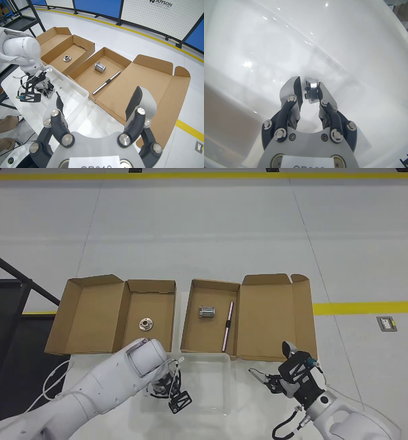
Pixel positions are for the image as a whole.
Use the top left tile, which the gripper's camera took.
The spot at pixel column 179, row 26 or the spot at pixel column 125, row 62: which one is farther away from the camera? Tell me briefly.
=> The spot at pixel column 179, row 26 is deeper.
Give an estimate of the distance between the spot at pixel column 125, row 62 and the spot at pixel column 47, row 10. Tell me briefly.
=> My estimate is 293.0 cm.
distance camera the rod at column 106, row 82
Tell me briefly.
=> Looks like 44.9 cm.
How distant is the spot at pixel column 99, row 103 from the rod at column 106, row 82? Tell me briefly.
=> About 15.4 cm apart.
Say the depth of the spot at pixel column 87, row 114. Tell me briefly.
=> About 38.4 cm.
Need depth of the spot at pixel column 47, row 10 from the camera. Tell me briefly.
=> Looks like 193.1 cm.
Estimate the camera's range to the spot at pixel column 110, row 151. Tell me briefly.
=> Somewhere near 5.2 cm.
